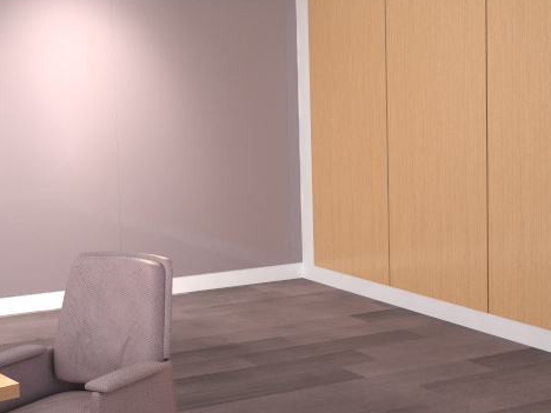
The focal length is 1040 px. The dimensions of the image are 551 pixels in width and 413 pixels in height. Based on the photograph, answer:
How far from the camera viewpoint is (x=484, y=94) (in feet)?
20.9

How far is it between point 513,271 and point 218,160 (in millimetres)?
2767

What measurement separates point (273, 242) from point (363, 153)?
1.24m

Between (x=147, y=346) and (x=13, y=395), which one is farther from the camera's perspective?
(x=147, y=346)

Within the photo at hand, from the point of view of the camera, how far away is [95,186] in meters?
7.70

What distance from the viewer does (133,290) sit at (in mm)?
3856

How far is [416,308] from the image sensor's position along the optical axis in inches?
284

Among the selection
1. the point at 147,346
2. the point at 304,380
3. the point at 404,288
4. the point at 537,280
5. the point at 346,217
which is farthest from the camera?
the point at 346,217

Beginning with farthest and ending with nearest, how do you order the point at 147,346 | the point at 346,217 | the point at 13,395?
the point at 346,217
the point at 147,346
the point at 13,395

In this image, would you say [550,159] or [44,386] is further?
[550,159]

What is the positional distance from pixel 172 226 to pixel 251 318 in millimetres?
1233

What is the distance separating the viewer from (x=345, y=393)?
534cm

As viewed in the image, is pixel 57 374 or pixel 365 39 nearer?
pixel 57 374

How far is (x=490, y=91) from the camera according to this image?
20.7 feet

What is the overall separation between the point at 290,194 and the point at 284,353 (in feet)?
8.18

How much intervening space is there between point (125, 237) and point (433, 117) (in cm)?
252

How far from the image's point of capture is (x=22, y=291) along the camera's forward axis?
7.51 meters

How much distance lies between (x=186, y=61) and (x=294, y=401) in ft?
11.5

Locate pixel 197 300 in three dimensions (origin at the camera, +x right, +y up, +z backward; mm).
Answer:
(-583, -702, -7791)

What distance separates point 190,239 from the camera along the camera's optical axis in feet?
26.6

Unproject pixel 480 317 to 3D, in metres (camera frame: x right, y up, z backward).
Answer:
(1.29, -0.70, -6.58)

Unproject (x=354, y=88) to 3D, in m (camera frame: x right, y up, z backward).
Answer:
(0.58, 0.87, -7.66)

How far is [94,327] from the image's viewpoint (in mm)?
3936
